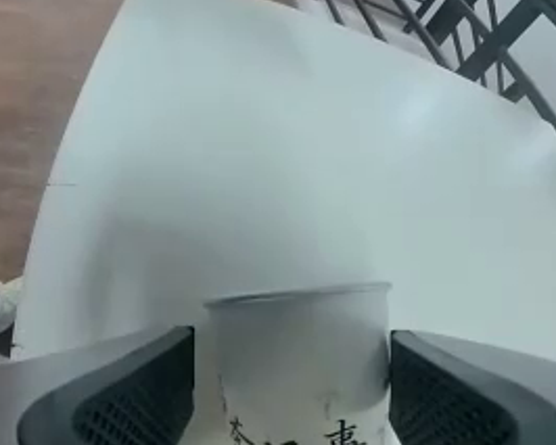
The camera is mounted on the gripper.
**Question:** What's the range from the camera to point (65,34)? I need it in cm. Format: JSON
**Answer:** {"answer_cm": 120.9}

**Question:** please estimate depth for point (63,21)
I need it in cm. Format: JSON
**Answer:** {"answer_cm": 123.2}

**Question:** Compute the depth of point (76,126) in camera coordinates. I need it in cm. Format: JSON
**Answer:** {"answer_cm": 16.2}

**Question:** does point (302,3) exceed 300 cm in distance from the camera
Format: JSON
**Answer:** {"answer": false}

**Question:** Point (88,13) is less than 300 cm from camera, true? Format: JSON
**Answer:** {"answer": true}

